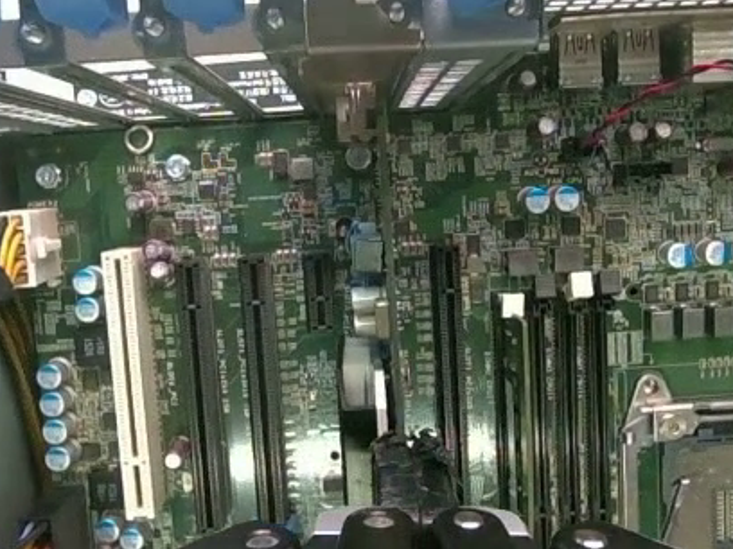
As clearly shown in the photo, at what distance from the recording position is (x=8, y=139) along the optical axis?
0.22m

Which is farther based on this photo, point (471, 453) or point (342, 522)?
point (471, 453)

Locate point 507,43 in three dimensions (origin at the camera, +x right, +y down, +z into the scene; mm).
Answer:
(24, -40, 119)

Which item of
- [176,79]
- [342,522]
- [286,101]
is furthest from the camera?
[286,101]

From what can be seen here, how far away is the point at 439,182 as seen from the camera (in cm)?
22.9

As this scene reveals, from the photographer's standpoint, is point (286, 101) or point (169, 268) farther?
point (169, 268)

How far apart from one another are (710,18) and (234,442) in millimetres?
195

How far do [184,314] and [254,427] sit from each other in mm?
44

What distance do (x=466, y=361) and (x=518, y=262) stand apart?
0.04 meters

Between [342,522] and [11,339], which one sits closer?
[342,522]

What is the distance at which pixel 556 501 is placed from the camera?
0.789ft

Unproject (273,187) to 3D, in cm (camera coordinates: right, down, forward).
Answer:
(-3.0, -2.8, 22.8)

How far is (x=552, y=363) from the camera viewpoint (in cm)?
23.5

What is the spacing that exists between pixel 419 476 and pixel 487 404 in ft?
0.30

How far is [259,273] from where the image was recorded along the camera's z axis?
23.0 centimetres

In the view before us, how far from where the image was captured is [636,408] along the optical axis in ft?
0.78

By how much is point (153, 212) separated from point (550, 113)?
132 mm

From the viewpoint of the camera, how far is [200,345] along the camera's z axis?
23.3 centimetres

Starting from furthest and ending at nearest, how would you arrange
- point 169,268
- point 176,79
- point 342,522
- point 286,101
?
1. point 169,268
2. point 286,101
3. point 176,79
4. point 342,522

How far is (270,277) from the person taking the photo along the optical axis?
0.757 feet

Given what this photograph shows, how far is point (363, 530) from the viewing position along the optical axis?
4.22 inches

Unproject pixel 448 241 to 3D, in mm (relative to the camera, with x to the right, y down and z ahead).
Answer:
(27, -11, 231)

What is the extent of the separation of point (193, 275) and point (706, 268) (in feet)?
0.55
